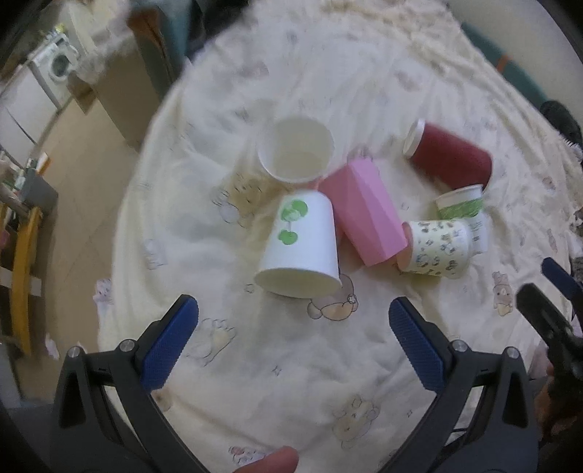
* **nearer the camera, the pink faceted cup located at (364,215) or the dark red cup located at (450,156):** The pink faceted cup
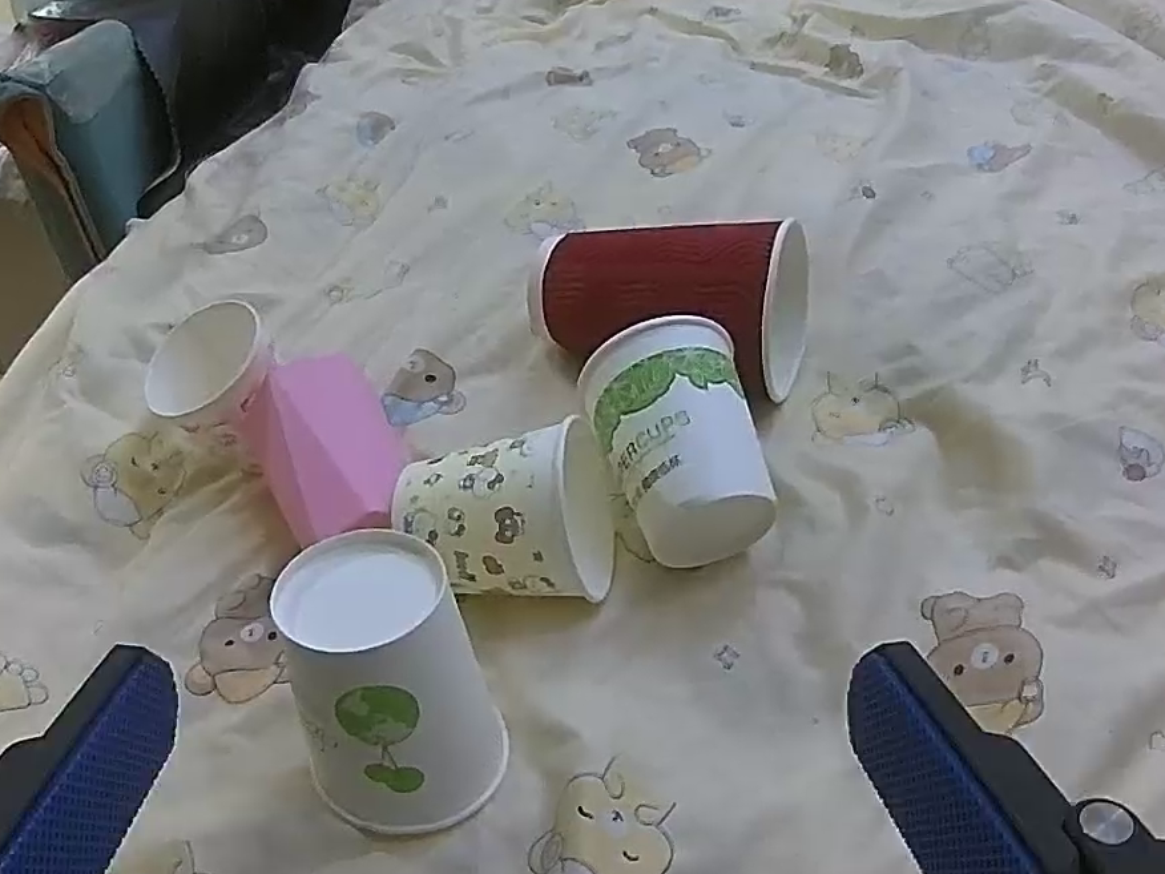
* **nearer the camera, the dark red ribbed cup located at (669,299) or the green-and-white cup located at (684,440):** The green-and-white cup
